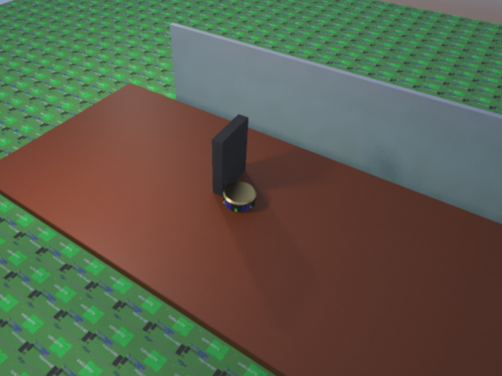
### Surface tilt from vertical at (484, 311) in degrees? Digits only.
90

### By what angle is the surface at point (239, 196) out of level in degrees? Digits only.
0

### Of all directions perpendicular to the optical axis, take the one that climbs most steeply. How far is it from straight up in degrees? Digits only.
43

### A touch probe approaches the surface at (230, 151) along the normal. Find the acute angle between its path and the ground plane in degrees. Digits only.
0

